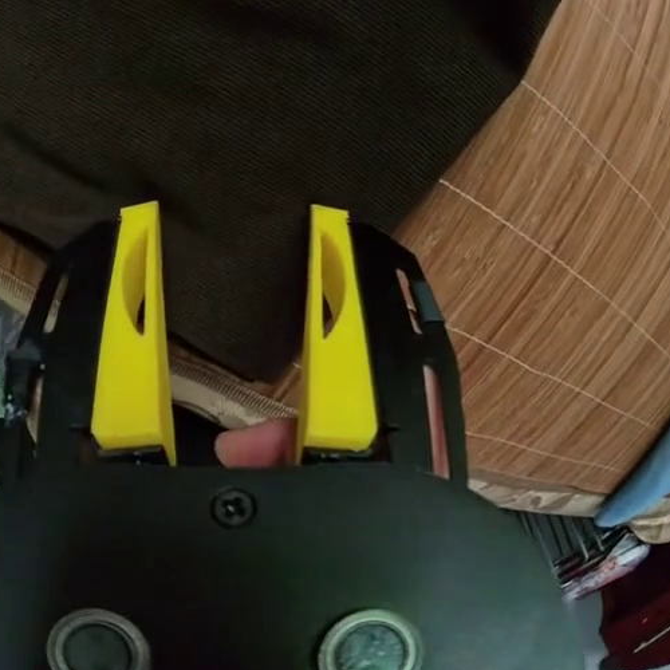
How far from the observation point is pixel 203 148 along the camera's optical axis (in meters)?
0.159

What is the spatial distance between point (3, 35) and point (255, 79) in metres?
0.148

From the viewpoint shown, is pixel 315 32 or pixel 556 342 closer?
pixel 315 32

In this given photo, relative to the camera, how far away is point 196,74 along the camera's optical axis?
0.447 ft

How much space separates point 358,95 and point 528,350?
0.814ft

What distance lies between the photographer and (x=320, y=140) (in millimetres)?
164

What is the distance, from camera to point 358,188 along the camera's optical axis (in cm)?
18.0

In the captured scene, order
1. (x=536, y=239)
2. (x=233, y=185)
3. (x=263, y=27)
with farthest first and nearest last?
(x=536, y=239) > (x=233, y=185) > (x=263, y=27)

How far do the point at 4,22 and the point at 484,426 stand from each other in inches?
18.63

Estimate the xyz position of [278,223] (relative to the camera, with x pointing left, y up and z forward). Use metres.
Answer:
(0.029, 0.058, 0.188)

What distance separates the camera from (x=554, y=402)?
352 millimetres

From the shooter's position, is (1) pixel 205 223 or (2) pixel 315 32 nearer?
(2) pixel 315 32

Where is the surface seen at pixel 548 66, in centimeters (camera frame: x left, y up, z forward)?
(-14.6, 14.8, 17.8)

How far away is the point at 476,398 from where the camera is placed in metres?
0.328

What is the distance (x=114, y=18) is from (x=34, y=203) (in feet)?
0.379

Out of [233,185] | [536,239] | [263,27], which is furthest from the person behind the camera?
[536,239]

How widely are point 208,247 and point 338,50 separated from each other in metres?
0.123

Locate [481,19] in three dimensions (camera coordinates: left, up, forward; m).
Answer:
(-0.078, 0.134, 0.127)

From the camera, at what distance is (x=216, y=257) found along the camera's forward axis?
0.196 metres

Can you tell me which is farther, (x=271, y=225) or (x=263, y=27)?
(x=271, y=225)

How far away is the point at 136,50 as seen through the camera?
122 millimetres

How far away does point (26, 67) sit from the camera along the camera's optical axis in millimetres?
111

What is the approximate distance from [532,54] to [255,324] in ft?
0.689
